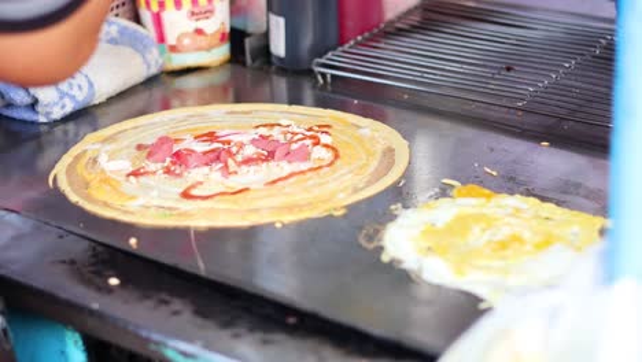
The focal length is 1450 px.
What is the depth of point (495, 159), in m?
1.430
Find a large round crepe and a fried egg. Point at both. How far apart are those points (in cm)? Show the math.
Large round crepe: pixel (242, 209), depth ≈ 135.1 cm
Fried egg: pixel (489, 243), depth ≈ 125.8 cm
Difference in the image plane ≈ 22.0 cm
Depth difference = 135.1 − 125.8 = 9.3 cm
Total distance = √(difference in the image plane² + depth difference²) = √(22.0² + 9.3²) = 23.9 cm
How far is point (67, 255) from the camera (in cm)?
129.6
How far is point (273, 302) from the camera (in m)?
1.214
